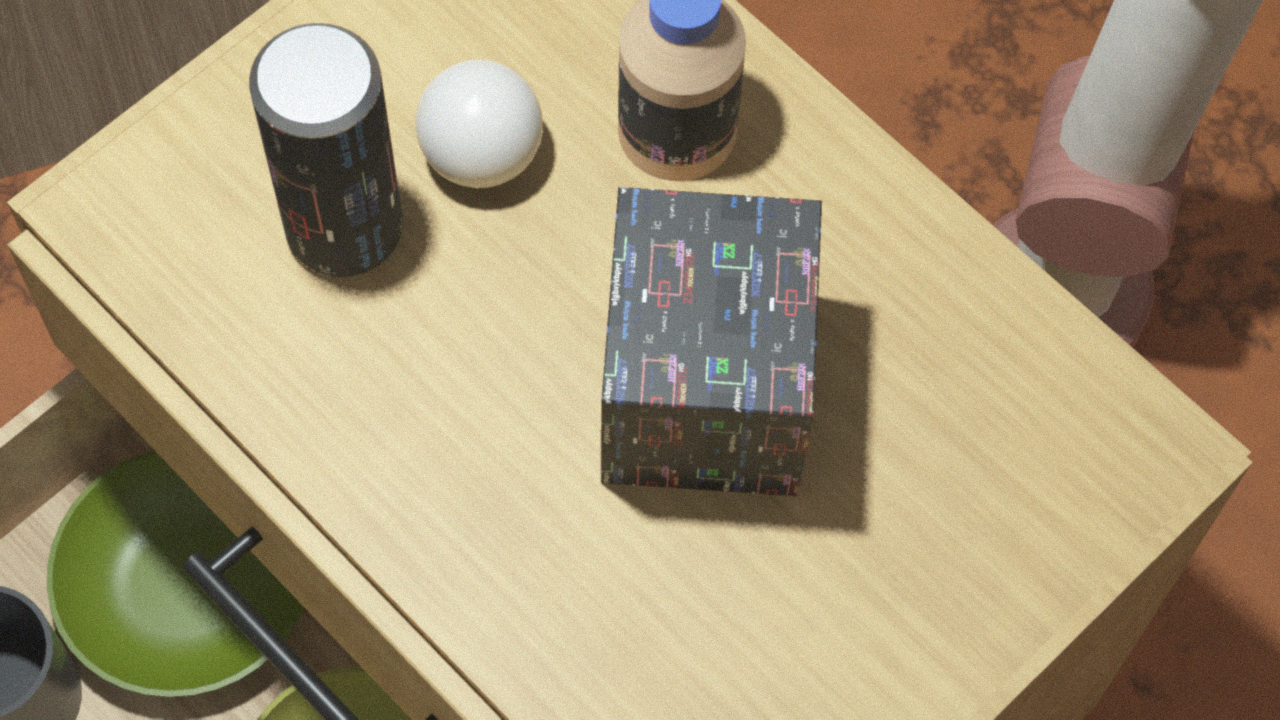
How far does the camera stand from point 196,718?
1.27m

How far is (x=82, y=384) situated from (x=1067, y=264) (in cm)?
53.5

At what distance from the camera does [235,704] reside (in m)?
1.27

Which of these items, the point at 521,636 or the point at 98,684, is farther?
the point at 98,684

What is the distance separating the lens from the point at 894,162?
1.14 metres

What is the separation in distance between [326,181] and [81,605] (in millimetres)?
359

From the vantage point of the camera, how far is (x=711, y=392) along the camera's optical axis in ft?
3.25

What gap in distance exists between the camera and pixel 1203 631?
1.43 m

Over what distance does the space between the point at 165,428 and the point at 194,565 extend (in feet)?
0.21

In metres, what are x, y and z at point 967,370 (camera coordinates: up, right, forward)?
(-0.005, 0.144, 1.094)

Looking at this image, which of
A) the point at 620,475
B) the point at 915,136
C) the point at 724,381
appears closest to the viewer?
the point at 724,381

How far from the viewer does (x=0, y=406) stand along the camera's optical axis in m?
1.48

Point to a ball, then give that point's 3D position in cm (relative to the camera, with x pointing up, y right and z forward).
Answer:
(479, 123), at (10.3, -7.0, 108.0)

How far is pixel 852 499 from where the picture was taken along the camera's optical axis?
106.8cm

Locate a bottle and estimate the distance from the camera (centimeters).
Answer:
(679,86), 105.8 centimeters

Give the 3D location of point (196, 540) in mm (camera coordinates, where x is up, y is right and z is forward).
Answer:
(-94, -232, 1302)

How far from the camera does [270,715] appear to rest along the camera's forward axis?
4.039 ft

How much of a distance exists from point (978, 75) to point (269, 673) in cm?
61.2

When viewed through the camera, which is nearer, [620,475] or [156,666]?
[620,475]
